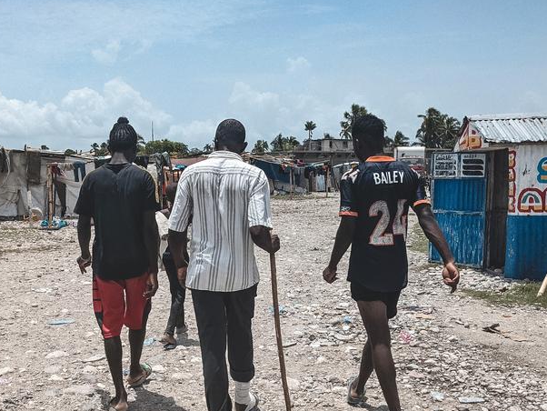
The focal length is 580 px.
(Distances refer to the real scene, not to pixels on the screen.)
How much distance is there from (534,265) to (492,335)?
3312 millimetres

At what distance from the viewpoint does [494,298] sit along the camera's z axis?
7.47m

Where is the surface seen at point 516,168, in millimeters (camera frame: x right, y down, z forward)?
(3472, -515, 8544)

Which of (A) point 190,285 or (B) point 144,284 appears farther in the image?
(B) point 144,284

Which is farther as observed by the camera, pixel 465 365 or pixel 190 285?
pixel 465 365

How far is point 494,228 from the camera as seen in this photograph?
9.59m

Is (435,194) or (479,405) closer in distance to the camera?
(479,405)

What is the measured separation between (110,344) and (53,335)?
2.32 metres

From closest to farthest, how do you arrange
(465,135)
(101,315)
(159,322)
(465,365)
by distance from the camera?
1. (101,315)
2. (465,365)
3. (159,322)
4. (465,135)

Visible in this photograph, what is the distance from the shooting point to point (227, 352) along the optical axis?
12.1 ft

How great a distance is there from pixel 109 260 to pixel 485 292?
228 inches

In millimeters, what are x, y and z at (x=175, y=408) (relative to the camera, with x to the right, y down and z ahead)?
(-672, 1398, 3873)

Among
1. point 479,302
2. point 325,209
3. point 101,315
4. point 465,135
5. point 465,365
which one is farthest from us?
point 325,209

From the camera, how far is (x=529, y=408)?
3929 millimetres

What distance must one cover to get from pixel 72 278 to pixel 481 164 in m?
6.73

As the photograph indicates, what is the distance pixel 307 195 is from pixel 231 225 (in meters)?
35.9

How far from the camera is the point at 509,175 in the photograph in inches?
338

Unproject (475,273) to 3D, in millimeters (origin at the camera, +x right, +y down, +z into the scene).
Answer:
(3167, 1075, 9244)

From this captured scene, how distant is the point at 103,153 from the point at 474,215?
102ft

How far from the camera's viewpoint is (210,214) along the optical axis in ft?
10.5

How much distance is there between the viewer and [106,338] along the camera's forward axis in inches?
146

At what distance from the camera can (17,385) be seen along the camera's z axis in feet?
14.1

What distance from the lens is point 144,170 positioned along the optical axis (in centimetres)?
377
